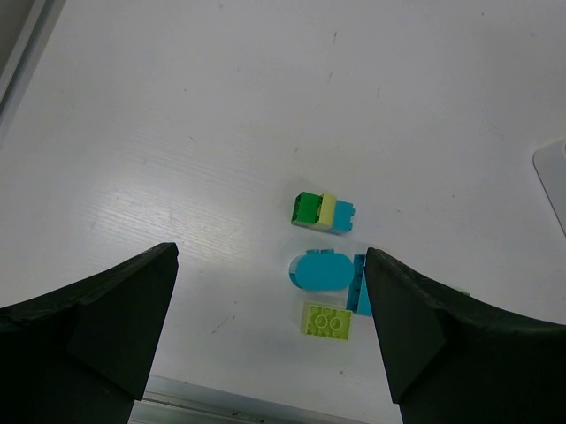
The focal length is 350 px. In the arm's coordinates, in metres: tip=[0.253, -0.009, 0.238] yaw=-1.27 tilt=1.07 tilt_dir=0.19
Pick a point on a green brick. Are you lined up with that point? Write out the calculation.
Green brick: at (323, 321)
Where the gripper would land if it went straight down: (233, 267)
Offset right in the image: about 0.094 m
Offset up in the image: about -0.056 m
Image right, in the arm's axes = (cos(yaw), sin(yaw)) = (cos(-1.27), sin(-1.27)) = (0.296, -0.955)
Image up, in the arm's axes = (-sin(yaw), cos(yaw)) = (0.955, 0.296)
Move = offset right * image right + offset up * image up = 0.094 * (0.296, -0.955) + (-0.056) * (0.955, 0.296) = (-0.026, -0.106) m
New position = tip + move = (0.253, -0.009) + (-0.026, -0.106) = (0.227, -0.115) m
Length of the move = sqrt((-0.026)^2 + (-0.106)^2) = 0.109 m
Lined up (within 0.02 m)? 0.109 >= 0.02, so no
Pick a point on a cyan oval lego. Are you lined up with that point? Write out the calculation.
Cyan oval lego: at (319, 269)
Where the gripper would land if it went straight down: (233, 267)
Offset right in the image: about 0.085 m
Offset up in the image: about -0.002 m
Image right, in the arm's axes = (cos(yaw), sin(yaw)) = (cos(-1.27), sin(-1.27)) = (0.296, -0.955)
Image up, in the arm's axes = (-sin(yaw), cos(yaw)) = (0.955, 0.296)
Move = offset right * image right + offset up * image up = 0.085 * (0.296, -0.955) + (-0.002) * (0.955, 0.296) = (0.023, -0.082) m
New position = tip + move = (0.253, -0.009) + (0.023, -0.082) = (0.276, -0.091) m
Length of the move = sqrt(0.023^2 + (-0.082)^2) = 0.085 m
Lined up (within 0.02 m)? 0.085 >= 0.02, so no
